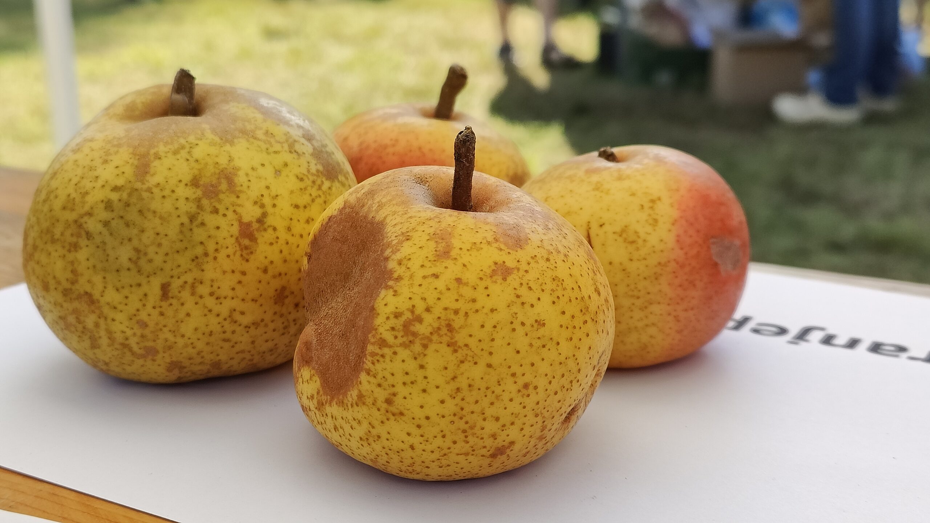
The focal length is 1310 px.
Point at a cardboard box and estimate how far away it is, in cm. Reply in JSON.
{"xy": [756, 66], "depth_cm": 449.1}
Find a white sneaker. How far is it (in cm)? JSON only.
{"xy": [813, 110], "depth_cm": 420.7}
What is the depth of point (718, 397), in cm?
169.1
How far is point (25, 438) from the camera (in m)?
1.60
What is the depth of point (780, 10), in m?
4.57
